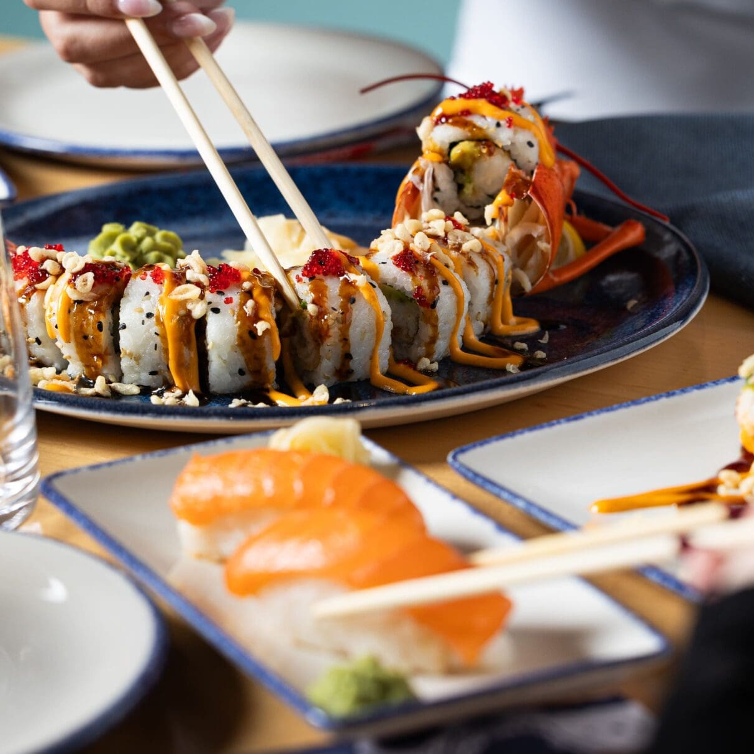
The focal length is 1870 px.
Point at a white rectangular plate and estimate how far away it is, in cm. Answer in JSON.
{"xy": [197, 592], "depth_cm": 52.2}
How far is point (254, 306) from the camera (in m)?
0.666
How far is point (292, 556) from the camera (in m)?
0.498
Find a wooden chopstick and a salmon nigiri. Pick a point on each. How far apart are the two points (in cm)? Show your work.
Wooden chopstick: at (704, 530), depth ≈ 46.3 cm
Salmon nigiri: at (356, 565), depth ≈ 49.0 cm
Gap in the image plane ≈ 8.8 cm
Depth gap = 49.0 − 46.3 = 2.7 cm
Distance = √(gap in the image plane² + depth gap²) = √(8.8² + 2.7²) = 9.2 cm
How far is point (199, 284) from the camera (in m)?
0.670
